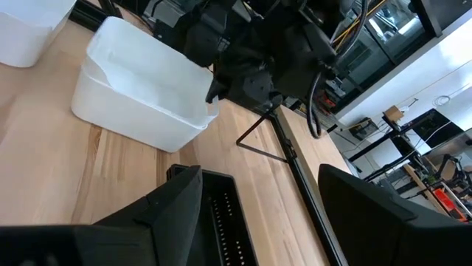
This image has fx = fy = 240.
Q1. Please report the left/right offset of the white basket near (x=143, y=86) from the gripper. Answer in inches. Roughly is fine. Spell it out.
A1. left by eight inches

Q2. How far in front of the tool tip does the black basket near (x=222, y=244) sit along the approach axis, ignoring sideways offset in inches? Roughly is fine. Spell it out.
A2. seven inches

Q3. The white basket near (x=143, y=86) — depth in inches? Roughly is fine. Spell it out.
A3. eighteen inches

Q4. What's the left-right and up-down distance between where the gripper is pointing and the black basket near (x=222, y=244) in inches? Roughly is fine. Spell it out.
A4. left by one inch / down by nine inches

